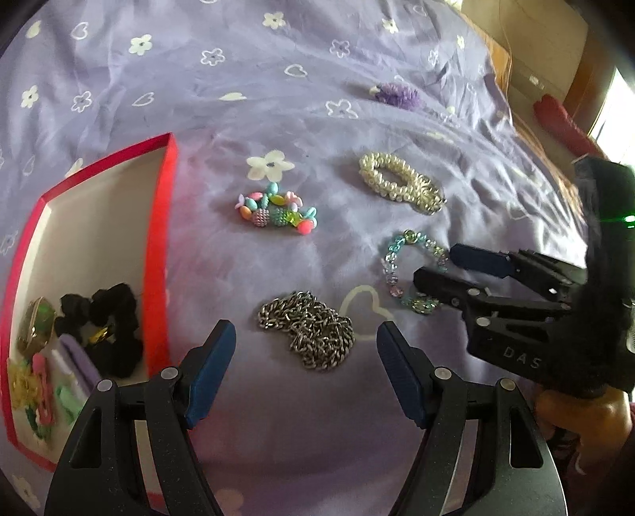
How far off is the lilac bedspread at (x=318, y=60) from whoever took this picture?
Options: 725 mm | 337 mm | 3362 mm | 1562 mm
337 mm
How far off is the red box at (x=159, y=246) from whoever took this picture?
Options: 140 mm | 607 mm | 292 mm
140 mm
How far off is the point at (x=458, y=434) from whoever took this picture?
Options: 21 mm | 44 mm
44 mm
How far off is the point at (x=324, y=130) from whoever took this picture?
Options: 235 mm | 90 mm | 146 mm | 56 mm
235 mm
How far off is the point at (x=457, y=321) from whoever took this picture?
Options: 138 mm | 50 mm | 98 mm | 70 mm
138 mm
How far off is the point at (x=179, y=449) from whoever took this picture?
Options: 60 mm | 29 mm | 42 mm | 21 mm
42 mm
